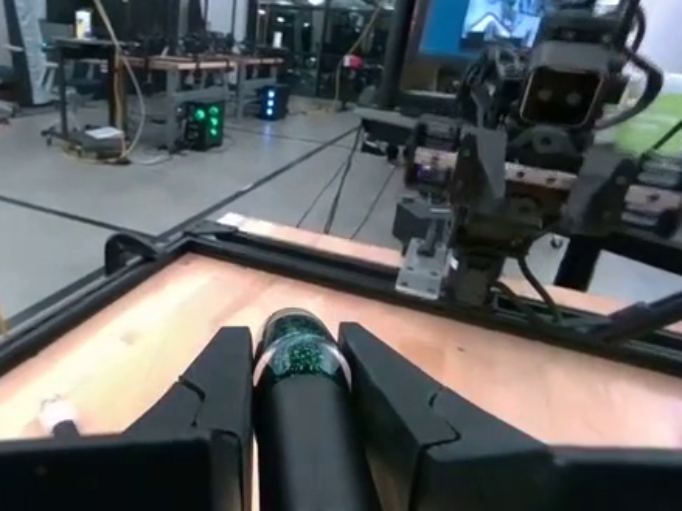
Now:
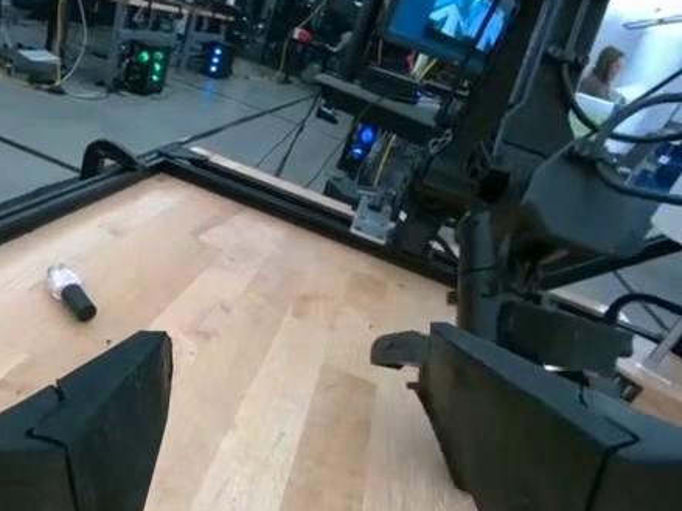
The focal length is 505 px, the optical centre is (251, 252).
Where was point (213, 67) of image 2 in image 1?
[269, 110]
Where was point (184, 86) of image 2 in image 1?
[242, 134]
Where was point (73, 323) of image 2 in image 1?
hidden
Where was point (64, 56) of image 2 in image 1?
[127, 129]
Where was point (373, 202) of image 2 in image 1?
[423, 246]
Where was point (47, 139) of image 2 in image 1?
[117, 210]
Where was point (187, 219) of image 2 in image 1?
[209, 307]
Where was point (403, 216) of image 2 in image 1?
[454, 263]
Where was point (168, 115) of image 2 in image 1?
[229, 166]
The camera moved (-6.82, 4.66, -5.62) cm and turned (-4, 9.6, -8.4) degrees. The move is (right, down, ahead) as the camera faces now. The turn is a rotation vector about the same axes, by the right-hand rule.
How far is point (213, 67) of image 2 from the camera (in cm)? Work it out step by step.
In image 1: (269, 110)
Lens distortion: small
Without the rotation = (269, 110) rotated by (4, -9.6, 8.4) degrees = (208, 68)
Shift in x = 208 - 213 = -5 px, too small to triangulate
Depth by eye ≈ 563.8 cm
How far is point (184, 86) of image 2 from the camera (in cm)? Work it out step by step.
In image 1: (242, 134)
Lens distortion: small
Without the rotation = (242, 134) rotated by (4, -9.6, 8.4) degrees = (176, 88)
Shift in x = 176 - 184 = -8 px, too small to triangulate
Depth by eye ≈ 535.3 cm
